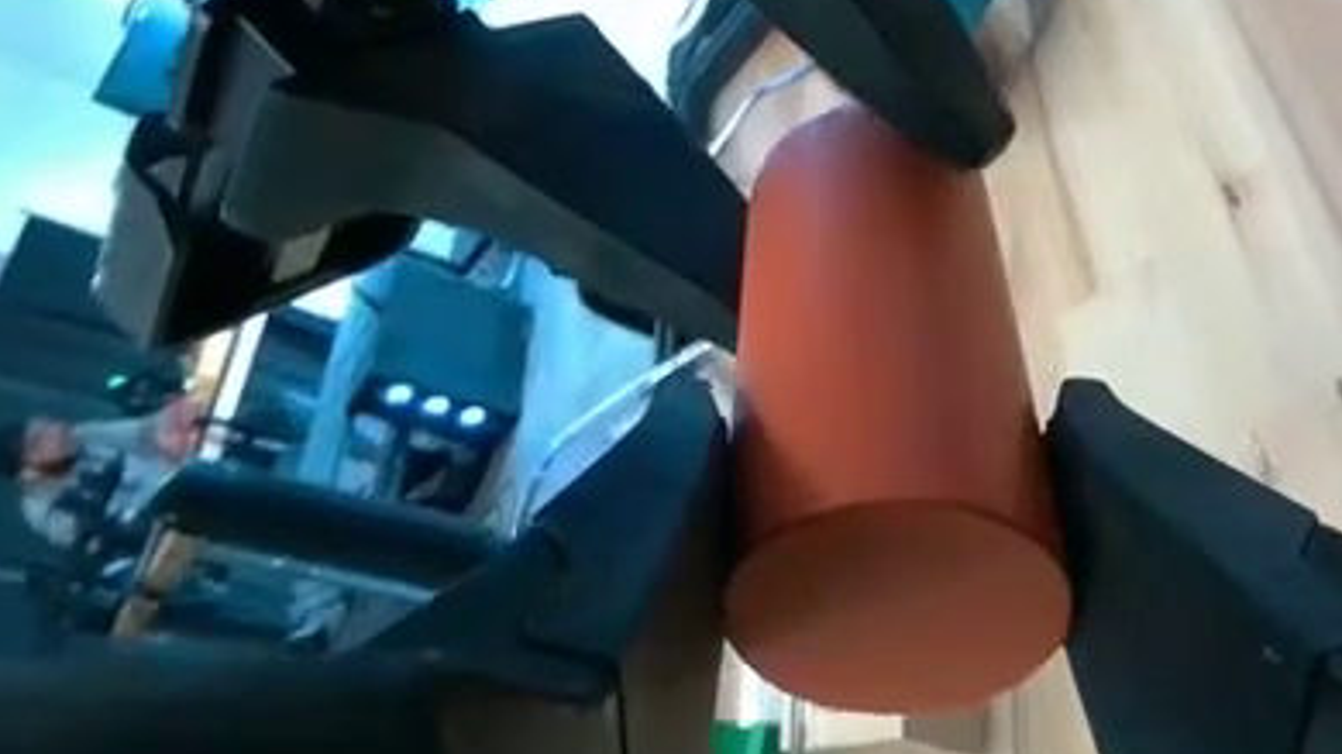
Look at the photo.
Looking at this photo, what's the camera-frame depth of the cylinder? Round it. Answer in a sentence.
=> The distance between the camera and the cylinder comes out to 0.09 metres.
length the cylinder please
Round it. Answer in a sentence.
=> The object referred to as the cylinder is roughly 0.06 metres long.
